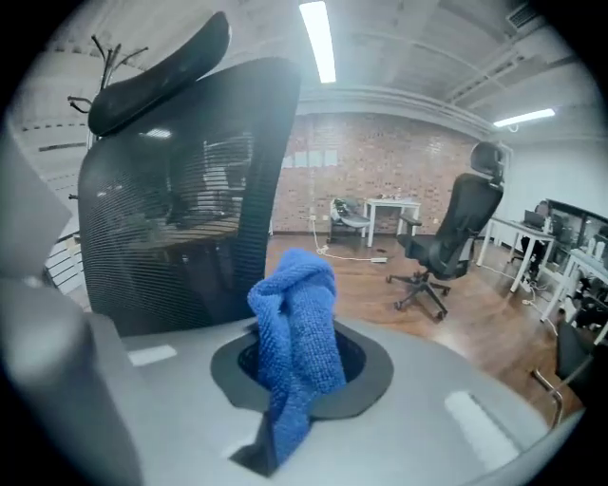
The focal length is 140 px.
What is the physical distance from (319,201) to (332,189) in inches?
13.20

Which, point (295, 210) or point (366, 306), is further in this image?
point (295, 210)

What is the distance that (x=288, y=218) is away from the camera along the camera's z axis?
9.274 ft

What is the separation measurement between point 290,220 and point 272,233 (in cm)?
47.3

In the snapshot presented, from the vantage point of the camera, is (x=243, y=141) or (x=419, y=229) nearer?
(x=243, y=141)

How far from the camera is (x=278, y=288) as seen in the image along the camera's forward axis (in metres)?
0.08

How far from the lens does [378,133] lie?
2.04 meters

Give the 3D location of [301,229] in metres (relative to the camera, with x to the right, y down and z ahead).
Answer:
(-0.081, -0.234, 2.850)

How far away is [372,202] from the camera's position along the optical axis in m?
2.00

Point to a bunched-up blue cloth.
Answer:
(296, 313)

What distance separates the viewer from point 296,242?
2460 mm

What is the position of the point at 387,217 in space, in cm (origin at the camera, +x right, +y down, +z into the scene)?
(154.3, -43.7, 248.4)

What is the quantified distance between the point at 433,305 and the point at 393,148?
8.344 ft

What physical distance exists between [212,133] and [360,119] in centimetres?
298.2

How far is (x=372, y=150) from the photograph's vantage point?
2162mm

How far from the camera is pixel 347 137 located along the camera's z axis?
216.1 centimetres

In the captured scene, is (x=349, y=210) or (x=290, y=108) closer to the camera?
(x=290, y=108)

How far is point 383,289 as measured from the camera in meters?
1.27
